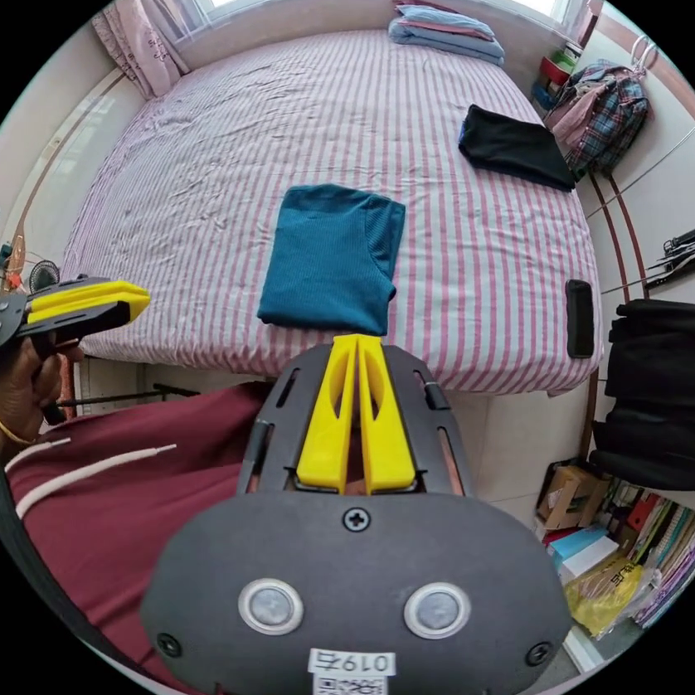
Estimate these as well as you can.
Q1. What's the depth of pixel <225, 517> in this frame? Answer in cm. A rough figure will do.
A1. Depth: 5 centimetres.

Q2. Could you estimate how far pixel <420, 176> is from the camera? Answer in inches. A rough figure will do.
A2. Depth: 17 inches.

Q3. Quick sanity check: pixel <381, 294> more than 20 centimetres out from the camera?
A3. yes

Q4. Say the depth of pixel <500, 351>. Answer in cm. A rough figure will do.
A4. Pixel <500, 351> sits about 40 centimetres away.

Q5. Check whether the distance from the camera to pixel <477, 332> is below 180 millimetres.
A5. no

